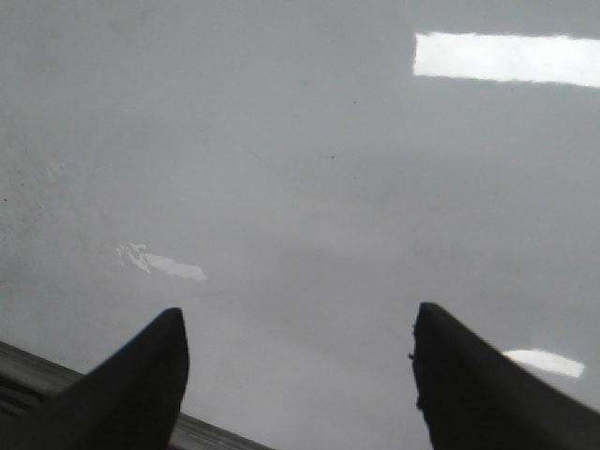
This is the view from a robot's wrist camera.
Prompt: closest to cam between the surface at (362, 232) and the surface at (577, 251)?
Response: surface at (577, 251)

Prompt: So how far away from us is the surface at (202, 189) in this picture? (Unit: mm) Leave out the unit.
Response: 286

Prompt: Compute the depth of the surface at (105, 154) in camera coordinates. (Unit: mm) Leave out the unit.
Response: 313

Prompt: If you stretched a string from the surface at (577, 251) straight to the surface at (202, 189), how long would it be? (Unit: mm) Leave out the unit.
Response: 207

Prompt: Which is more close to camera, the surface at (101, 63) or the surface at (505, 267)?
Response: surface at (505, 267)

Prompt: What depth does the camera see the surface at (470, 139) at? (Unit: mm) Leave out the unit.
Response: 235

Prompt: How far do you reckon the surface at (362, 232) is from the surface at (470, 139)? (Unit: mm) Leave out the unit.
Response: 73

